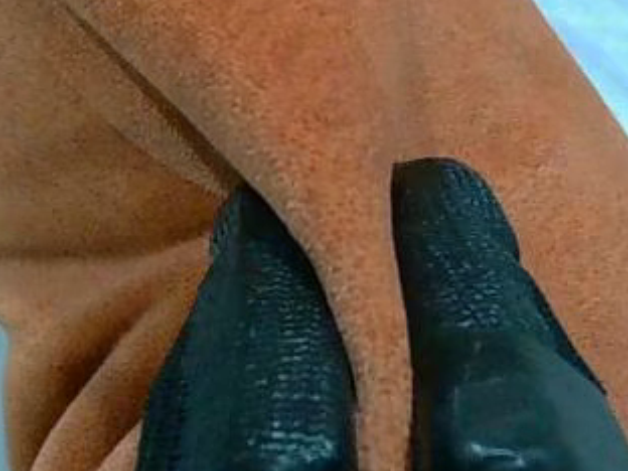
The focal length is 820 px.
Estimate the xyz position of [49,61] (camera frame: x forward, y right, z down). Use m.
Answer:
(0.108, -0.036, -0.024)

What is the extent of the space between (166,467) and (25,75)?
75 mm

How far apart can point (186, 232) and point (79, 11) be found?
3.4 cm

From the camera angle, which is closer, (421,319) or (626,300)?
(421,319)

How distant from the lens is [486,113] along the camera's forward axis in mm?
118

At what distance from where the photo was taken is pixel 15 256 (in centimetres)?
14.9

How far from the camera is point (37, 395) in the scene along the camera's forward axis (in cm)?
13.7

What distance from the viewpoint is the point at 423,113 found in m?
0.107

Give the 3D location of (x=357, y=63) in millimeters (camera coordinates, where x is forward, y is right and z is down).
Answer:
(79, 4, -17)

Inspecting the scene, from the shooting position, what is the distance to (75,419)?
0.376 feet

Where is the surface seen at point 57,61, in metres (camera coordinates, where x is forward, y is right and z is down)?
(0.106, -0.034, -0.023)

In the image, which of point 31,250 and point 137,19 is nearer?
point 137,19

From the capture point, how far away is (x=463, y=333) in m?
0.062

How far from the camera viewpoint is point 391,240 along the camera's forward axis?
0.224ft

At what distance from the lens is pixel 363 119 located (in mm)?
73

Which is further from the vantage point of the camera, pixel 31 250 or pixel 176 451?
pixel 31 250

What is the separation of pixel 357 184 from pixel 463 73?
0.185ft

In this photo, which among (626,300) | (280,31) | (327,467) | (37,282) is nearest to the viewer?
(327,467)

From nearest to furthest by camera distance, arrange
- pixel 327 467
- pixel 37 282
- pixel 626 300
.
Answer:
1. pixel 327 467
2. pixel 626 300
3. pixel 37 282

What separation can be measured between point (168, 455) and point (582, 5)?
0.390 m

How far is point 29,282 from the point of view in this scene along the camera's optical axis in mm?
145
